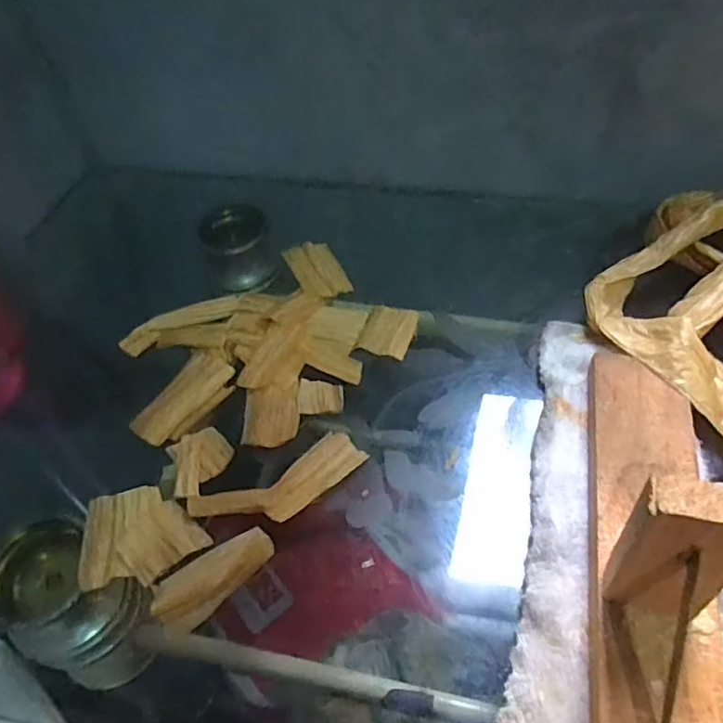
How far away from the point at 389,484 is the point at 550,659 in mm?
134

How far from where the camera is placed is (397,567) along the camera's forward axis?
0.588 meters

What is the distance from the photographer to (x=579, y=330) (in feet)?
1.461

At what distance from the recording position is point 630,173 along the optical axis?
1.697 ft

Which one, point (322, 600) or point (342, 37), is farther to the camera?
point (322, 600)

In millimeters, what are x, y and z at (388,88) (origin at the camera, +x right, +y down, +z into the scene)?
(24, -239, 520)

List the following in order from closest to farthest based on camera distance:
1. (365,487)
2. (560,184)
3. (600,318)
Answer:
(365,487), (600,318), (560,184)

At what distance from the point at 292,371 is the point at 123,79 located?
1.138ft

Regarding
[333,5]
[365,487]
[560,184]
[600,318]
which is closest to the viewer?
[365,487]

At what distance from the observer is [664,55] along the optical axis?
45.6cm

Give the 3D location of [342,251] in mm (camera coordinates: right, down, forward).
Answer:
(-21, -117, 626)

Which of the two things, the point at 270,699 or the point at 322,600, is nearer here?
the point at 270,699

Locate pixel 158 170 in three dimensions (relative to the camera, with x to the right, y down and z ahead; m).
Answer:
(-0.209, -0.197, 0.614)

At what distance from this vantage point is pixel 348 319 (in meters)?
0.469

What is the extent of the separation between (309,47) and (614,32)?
24.8cm

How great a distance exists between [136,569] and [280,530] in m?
0.241

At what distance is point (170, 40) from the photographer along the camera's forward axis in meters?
0.537

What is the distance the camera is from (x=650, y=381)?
0.388m

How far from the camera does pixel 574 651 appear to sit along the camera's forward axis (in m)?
0.302

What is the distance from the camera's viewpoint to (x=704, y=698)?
0.890 feet

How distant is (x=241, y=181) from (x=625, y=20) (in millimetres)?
373

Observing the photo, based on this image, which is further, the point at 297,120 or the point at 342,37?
the point at 297,120

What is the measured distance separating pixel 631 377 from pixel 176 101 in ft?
1.561
